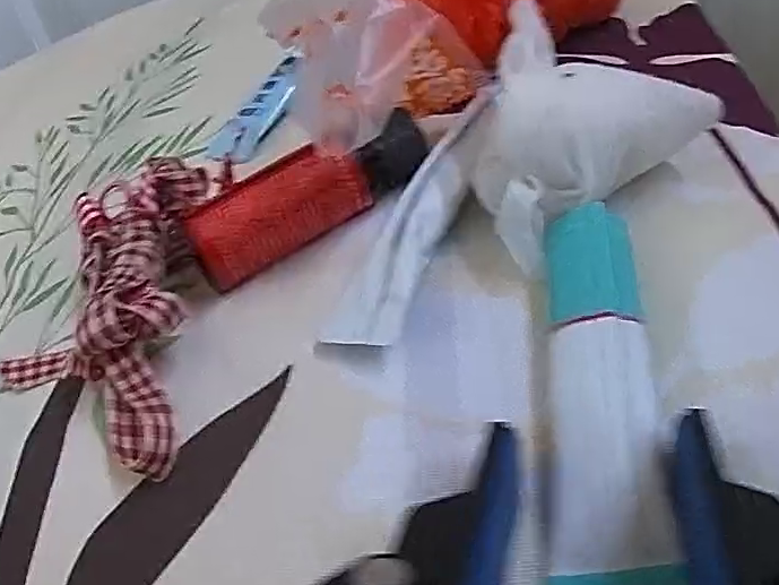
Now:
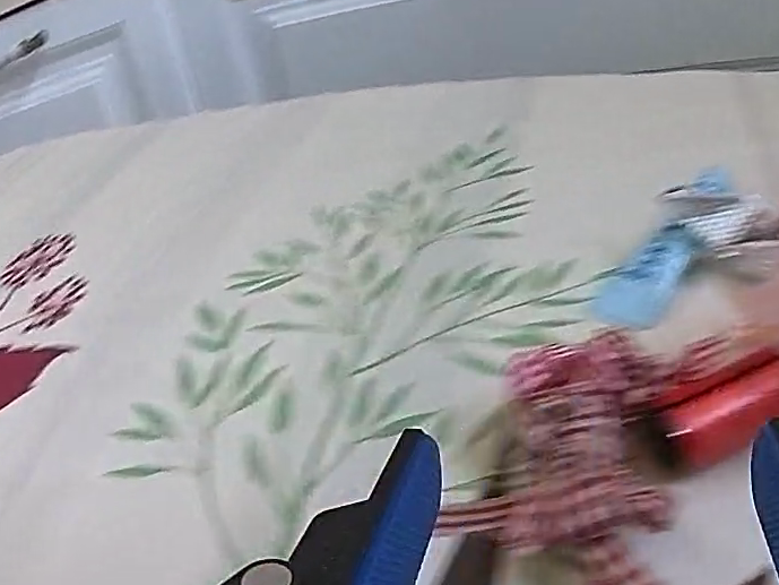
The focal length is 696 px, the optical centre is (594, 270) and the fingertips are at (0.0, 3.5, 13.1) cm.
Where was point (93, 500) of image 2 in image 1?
out of view
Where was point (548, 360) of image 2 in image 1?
[101, 198]
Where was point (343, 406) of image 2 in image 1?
[10, 291]
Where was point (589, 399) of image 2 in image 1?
[126, 227]
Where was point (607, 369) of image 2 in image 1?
[145, 195]
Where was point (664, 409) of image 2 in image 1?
[190, 220]
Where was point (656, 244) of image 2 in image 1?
[270, 81]
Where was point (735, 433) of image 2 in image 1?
[270, 234]
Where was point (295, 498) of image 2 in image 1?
out of view
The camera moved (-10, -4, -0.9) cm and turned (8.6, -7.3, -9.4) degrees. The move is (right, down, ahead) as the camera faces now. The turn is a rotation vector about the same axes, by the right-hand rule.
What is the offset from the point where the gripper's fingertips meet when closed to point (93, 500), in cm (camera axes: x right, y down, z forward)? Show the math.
Same point in image 1: out of view, so can't triangulate
Depth ≈ 17.8 cm
Right of the camera ≈ -16.7 cm
Down from the camera ≈ 7.7 cm
Offset = (right, down, depth) - fingertips = (-16.7, 7.7, 17.8) - (0.0, 3.5, 13.1) = (-16.7, 4.2, 4.7) cm
Between the fingers? no
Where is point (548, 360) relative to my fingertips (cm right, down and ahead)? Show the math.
Same point in image 1: (101, 198)
Lens distortion: too large to triangulate
Depth ≈ 18.8 cm
Right of the camera = (x - centre x) · depth / focal length = (548 - 594) · 18.8 / 696 = -1.2 cm
Down from the camera = (y - centre y) · depth / focal length = (360 - 270) · 18.8 / 696 = 2.4 cm
Offset = (right, down, depth) - fingertips = (-1.2, 2.4, 18.8) - (0.0, 3.5, 13.1) = (-1.2, -1.1, 5.7) cm
Between the fingers? no
